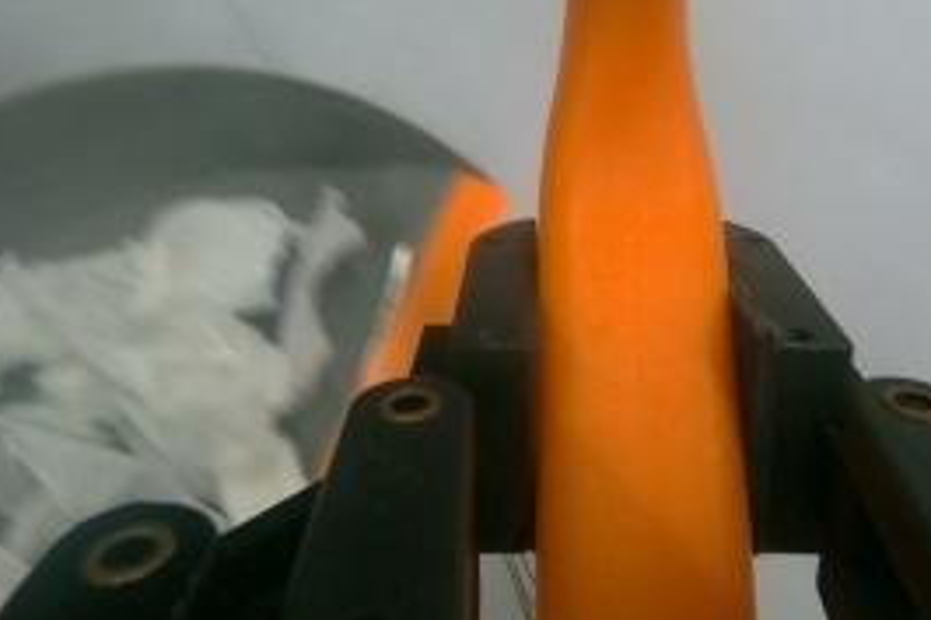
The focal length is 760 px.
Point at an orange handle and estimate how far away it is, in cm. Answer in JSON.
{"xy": [645, 513], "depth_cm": 7.3}
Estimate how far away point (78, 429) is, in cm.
19.5
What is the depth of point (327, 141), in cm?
24.6
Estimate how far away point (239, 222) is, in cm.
23.0
